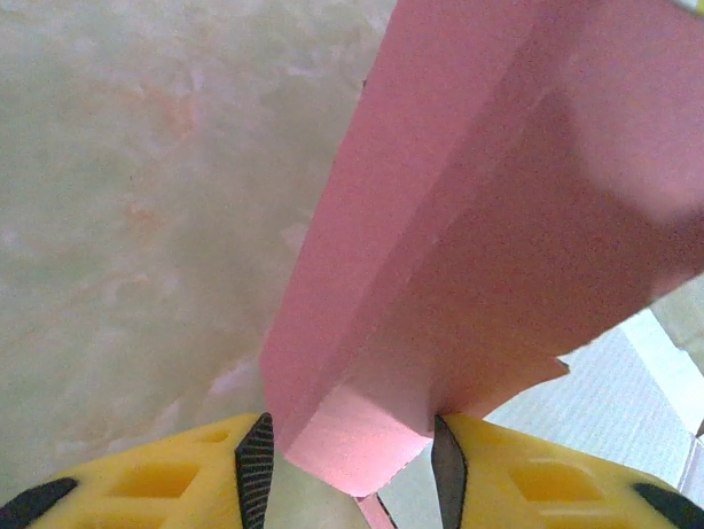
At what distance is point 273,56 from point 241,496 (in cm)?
19.0

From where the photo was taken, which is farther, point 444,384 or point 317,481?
point 317,481

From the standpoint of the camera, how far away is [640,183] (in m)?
0.05

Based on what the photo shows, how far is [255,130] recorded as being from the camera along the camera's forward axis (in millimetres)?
183

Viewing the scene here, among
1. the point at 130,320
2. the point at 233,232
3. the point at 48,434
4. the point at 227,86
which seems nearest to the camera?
the point at 48,434

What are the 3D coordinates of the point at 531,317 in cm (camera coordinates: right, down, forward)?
(2.8, 0.8, 6.9)

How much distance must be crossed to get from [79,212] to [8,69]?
0.06m

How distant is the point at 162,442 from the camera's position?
0.07 metres

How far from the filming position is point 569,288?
6.4cm

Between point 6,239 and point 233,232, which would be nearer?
point 6,239

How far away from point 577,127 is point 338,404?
0.220 ft

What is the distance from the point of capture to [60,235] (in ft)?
0.43

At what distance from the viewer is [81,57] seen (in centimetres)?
15.7

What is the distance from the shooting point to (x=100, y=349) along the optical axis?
12.4 cm

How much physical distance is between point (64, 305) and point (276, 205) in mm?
79

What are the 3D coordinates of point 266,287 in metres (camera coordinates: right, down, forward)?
(-0.030, 0.008, 0.157)

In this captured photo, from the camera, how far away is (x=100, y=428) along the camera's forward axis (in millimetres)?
116

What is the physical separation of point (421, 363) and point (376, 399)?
0.01m

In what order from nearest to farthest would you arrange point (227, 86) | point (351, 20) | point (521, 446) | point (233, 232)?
point (521, 446) < point (233, 232) < point (227, 86) < point (351, 20)

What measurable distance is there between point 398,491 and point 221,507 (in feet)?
0.34

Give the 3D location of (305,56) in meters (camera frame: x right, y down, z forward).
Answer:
(-0.022, -0.100, 0.217)

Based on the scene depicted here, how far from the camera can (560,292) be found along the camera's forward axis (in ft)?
0.21

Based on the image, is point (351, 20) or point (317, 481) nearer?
point (317, 481)
